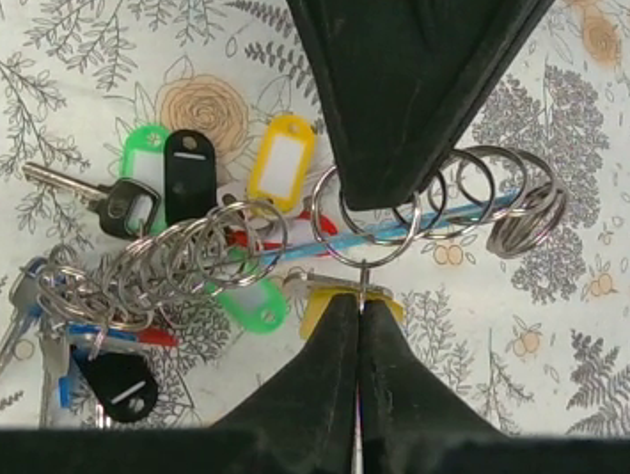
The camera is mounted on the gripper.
Depth comparison of the surface at (78, 2) and the surface at (497, 302): the farther is the surface at (497, 302).
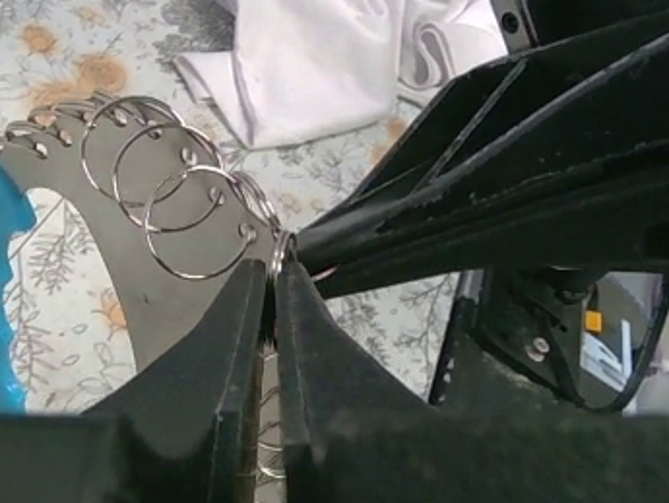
Depth comparison of the surface at (171, 88) and the surface at (276, 241): the farther is the surface at (171, 88).
